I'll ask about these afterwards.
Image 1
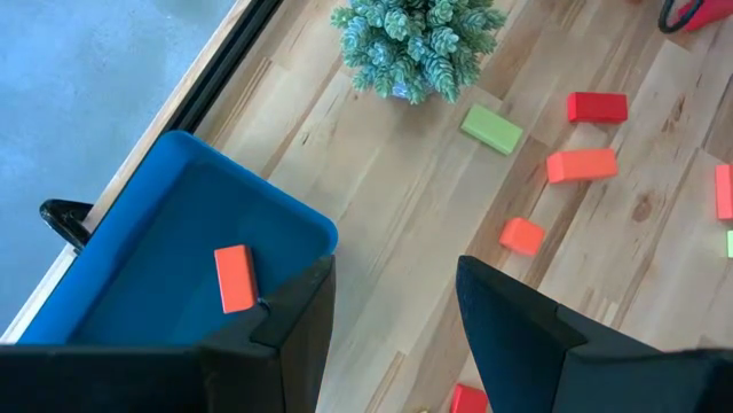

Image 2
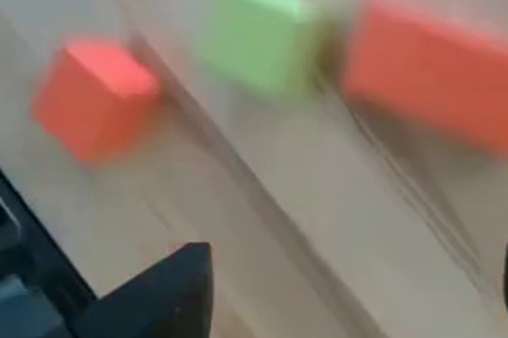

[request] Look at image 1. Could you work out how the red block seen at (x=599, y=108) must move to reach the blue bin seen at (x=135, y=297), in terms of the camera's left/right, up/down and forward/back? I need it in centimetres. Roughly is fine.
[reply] left 50 cm, down 20 cm, back 4 cm
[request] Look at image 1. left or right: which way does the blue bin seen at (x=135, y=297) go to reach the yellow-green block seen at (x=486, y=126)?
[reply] right
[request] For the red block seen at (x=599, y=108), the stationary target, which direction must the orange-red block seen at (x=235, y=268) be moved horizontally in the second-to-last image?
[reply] right
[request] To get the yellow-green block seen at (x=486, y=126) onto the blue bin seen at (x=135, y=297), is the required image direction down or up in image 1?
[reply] down
